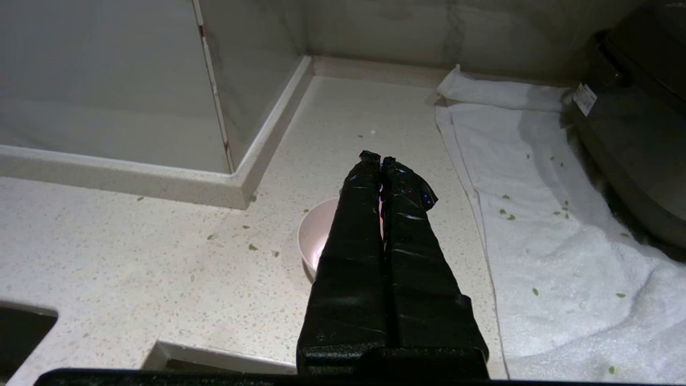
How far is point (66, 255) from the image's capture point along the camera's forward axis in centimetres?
38.0

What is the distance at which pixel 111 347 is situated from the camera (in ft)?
1.026

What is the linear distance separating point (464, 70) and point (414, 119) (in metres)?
0.187

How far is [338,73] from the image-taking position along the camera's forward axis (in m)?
0.730

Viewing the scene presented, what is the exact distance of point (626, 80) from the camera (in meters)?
0.429

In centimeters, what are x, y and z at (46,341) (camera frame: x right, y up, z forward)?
(-26.5, -12.5, 31.4)

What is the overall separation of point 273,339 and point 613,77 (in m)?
0.508

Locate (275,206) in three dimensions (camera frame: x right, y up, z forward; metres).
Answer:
(-0.088, -0.007, 0.450)

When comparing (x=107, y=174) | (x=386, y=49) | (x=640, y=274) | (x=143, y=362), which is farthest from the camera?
(x=386, y=49)

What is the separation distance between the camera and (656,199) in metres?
0.384

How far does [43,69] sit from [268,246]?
11.75 inches

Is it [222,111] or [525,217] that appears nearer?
[222,111]

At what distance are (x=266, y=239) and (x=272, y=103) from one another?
23.6cm

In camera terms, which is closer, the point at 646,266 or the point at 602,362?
the point at 602,362

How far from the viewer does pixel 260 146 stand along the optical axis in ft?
1.577

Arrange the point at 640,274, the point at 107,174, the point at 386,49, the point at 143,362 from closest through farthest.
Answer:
the point at 143,362 < the point at 640,274 < the point at 107,174 < the point at 386,49

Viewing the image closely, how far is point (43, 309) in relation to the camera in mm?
339

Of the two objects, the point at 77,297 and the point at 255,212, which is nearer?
the point at 77,297

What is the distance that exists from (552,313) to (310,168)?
1.128 feet

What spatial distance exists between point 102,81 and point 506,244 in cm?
48.3

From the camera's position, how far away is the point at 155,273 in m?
0.370

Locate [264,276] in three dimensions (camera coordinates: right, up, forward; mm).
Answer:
(-85, -80, 374)

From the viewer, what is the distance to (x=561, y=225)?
0.444m
